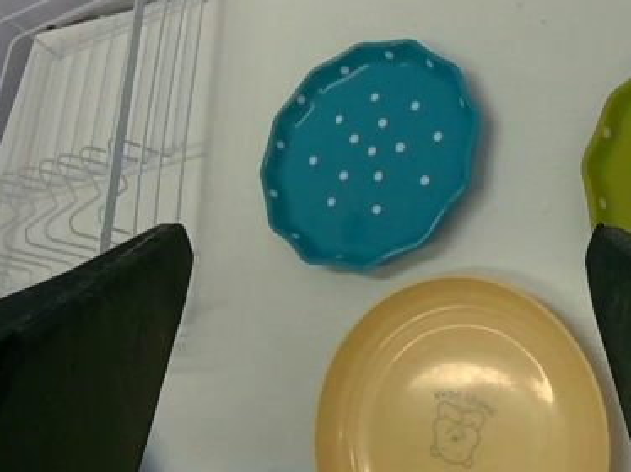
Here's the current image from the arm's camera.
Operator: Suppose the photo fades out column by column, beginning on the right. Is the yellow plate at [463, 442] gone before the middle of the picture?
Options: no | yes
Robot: yes
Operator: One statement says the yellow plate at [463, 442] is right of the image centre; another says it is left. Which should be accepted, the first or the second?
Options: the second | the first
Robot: the first
